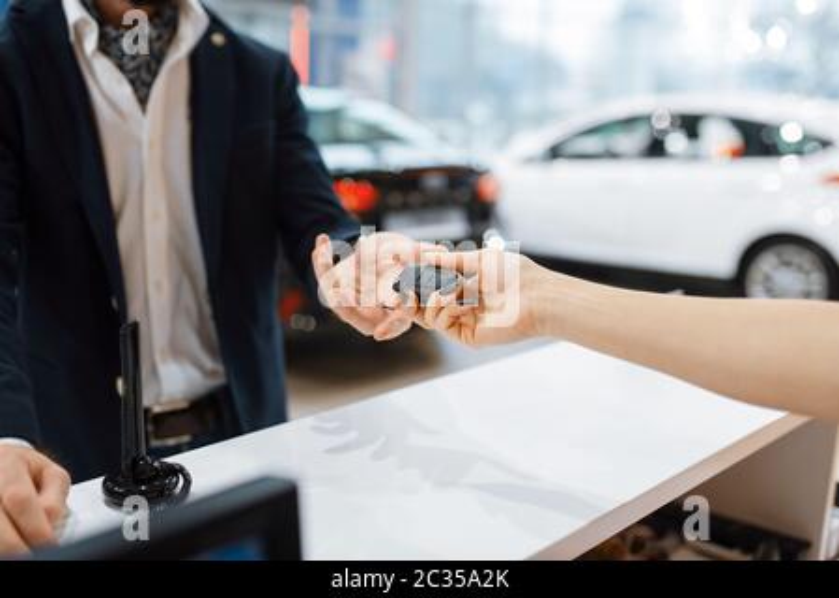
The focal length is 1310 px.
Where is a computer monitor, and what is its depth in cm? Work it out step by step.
Pixel: (206, 529)
Endpoints: (32, 557), (298, 514)
Apparent size = sqrt((298 - 32)**2 + (557 - 514)**2) = 269 px
True size ~ 21.2 cm
Distance = focal length * true size / apparent size = 1310 * 21.2 / 269 = 103.2 cm
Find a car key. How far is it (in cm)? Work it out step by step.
Pixel: (428, 283)
Endpoints: (393, 286), (464, 281)
Apparent size = sqrt((464 - 393)**2 + (286 - 281)**2) = 71 px
True size ~ 9.5 cm
Distance = focal length * true size / apparent size = 1310 * 9.5 / 71 = 175.3 cm
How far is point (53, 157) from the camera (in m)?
1.926
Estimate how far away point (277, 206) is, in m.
2.172
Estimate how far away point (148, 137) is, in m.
2.004
